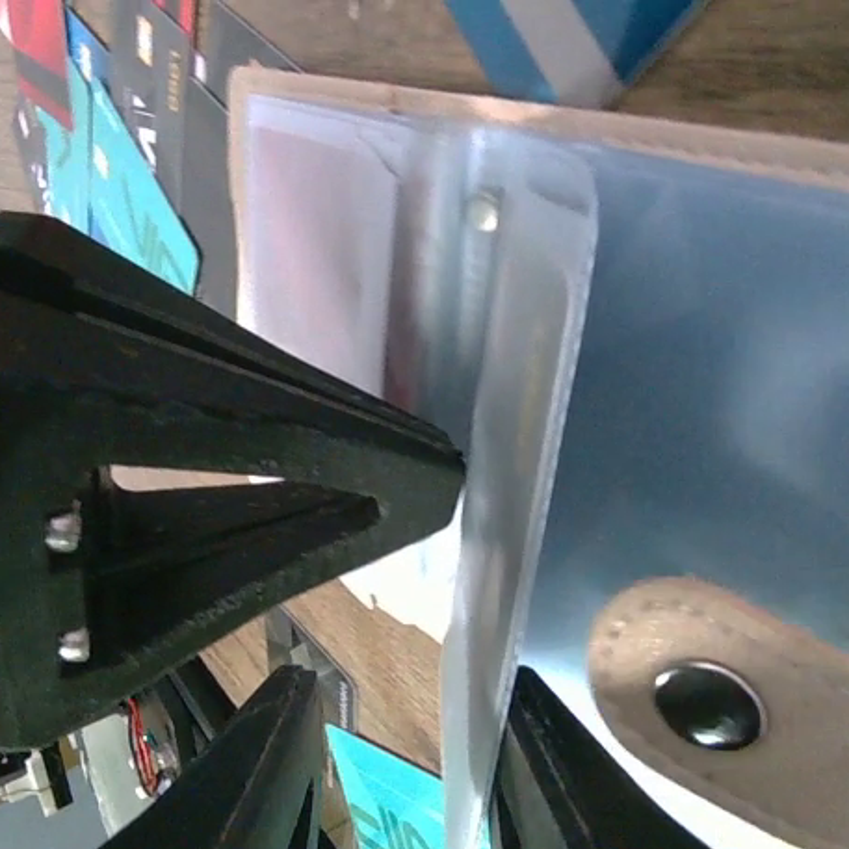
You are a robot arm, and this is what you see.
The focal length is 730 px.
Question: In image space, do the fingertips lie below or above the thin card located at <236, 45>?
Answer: below

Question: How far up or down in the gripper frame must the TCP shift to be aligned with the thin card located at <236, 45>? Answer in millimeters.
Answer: 85 millimeters up

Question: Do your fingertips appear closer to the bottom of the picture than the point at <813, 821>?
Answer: no

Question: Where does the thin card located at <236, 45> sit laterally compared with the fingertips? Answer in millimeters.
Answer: 39 millimeters to the left

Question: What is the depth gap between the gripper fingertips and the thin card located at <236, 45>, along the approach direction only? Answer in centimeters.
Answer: 11.5 centimeters

